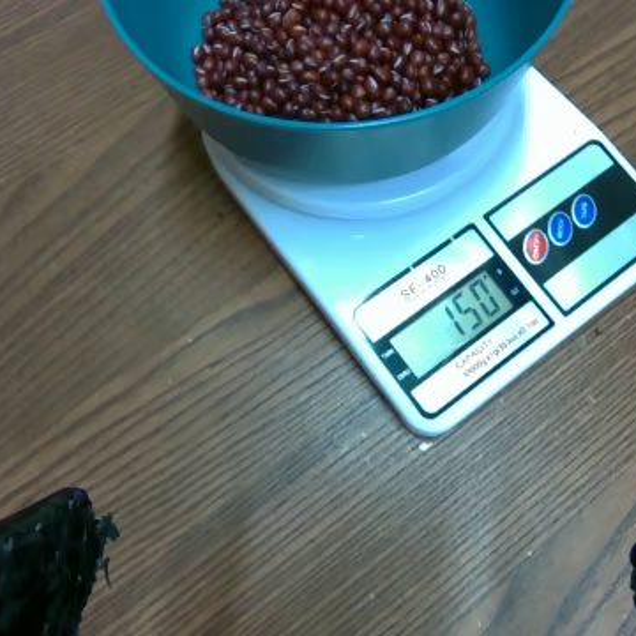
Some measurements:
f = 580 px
1. Is the display at (467, 311) too wide for the robot's fingers, which open to 10 millimeters? True or false?
True.
2. Considering the location of the bowl at (310, 151), what displacement along the camera's left/right, up/down and forward/back would the scale at (458, 262) need to reach it?
Left 56 millimeters, up 30 millimeters, back 58 millimeters.
3. In the picture, would the display at (467, 311) be moved right or left to get to the bowl at (310, 151)?
Left.
4. Which way does the bowl at (310, 151) have to go in the picture to reach the display at (467, 311)? Up or down?
Down.
